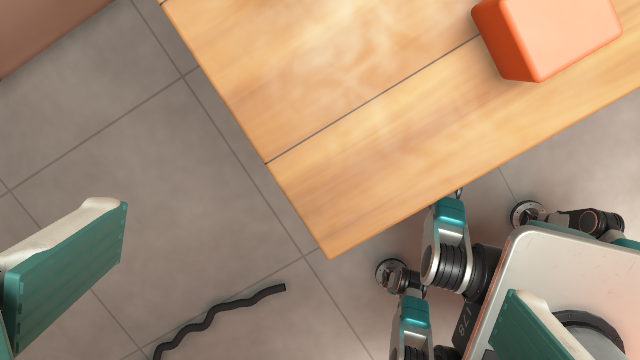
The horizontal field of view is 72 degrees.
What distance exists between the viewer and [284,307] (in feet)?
4.403

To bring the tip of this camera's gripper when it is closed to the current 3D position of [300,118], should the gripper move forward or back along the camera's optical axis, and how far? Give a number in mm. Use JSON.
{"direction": "forward", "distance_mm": 177}

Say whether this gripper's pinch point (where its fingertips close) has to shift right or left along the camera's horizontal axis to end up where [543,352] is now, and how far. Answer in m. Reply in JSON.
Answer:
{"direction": "right", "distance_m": 0.073}

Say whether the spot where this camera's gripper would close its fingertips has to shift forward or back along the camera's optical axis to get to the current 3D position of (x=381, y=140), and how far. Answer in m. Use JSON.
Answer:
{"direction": "forward", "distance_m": 0.181}

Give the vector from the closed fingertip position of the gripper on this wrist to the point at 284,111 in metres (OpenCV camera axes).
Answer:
(-0.026, -0.089, 0.175)

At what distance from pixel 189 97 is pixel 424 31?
95.8cm

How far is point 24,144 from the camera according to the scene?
1215 millimetres

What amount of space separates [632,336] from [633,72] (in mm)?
589

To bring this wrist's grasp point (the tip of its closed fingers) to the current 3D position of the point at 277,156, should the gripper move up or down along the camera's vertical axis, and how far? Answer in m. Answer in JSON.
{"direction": "up", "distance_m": 0.054}

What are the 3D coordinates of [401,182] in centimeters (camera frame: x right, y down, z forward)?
(6.6, 0.2, 35.9)

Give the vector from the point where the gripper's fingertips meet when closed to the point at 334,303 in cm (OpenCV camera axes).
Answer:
(4.5, 33.6, 116.9)

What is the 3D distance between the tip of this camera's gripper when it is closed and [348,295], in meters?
1.206

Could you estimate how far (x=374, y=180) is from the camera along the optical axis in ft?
1.176

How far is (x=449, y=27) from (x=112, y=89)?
1072mm

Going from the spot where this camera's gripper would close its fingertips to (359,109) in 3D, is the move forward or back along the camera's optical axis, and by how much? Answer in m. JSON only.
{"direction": "forward", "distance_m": 0.175}

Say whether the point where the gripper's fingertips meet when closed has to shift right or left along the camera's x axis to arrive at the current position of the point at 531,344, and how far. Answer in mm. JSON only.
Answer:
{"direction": "right", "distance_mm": 72}

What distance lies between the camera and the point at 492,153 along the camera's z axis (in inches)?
13.87

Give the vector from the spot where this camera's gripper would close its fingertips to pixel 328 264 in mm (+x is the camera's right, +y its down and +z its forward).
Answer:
(27, 212, 1136)

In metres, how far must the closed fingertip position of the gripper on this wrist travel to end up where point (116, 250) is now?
0.073

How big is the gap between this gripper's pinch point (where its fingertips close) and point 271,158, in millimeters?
196
